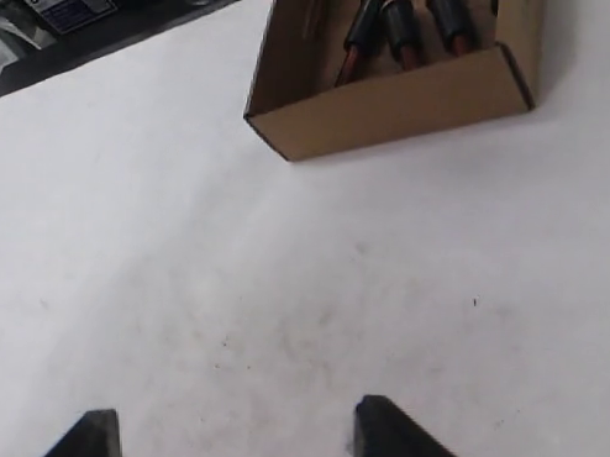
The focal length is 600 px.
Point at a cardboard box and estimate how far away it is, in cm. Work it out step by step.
Pixel: (306, 117)
Edges: (253, 80), (537, 80)
Size in pixels = 537 - 253 = 284 px
Physical size: about 15.1 cm
Distance = focal length * physical size / size in pixels = 600 * 15.1 / 284 = 31.9 cm
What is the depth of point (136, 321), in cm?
40.8
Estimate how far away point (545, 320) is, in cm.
24.6
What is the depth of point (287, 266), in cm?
34.6
